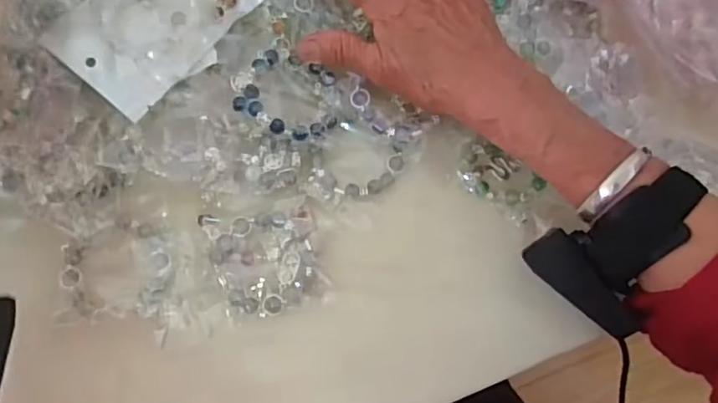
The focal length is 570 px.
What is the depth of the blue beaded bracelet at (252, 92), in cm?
36.1
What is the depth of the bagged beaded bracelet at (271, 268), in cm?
34.5
